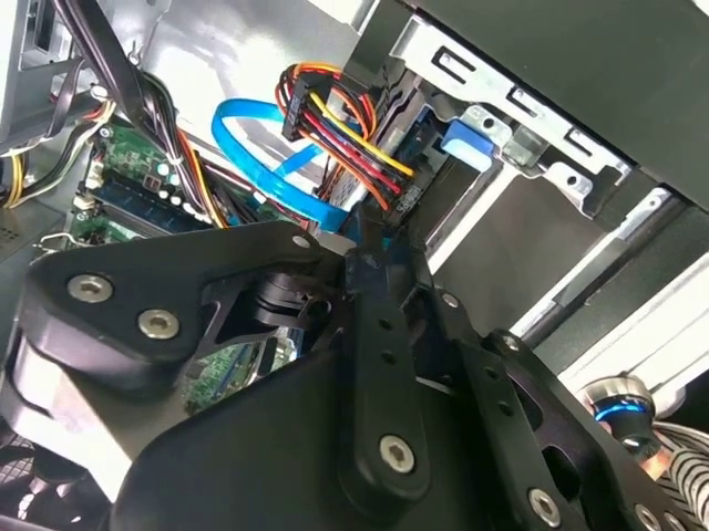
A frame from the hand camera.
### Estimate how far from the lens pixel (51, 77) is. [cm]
About 21.7 cm from the camera.

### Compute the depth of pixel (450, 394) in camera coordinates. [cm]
Pixel (450, 394) sits about 9.3 cm away.

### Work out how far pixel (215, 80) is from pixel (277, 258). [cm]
I get 23.1 cm.

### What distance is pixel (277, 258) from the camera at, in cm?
Estimated at 10.2 cm.

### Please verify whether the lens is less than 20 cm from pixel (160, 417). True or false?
True

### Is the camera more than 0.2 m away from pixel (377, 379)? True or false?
False

